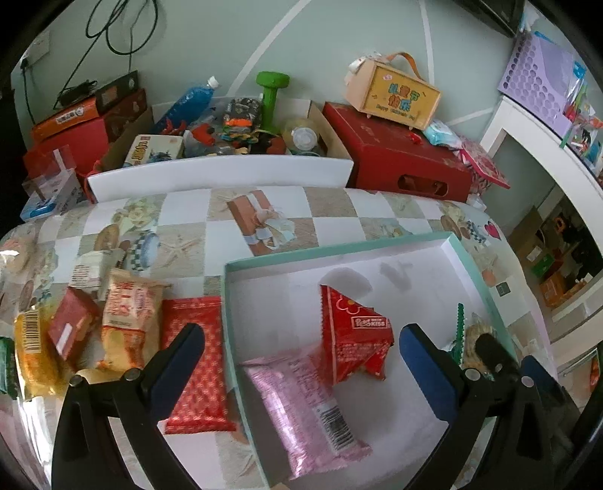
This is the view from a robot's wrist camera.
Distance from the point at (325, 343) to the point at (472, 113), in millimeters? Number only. 863
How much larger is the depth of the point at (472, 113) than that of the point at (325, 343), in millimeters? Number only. 354
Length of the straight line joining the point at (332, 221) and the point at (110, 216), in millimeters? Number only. 290
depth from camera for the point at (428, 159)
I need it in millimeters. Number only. 389
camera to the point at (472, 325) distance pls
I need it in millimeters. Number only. 175
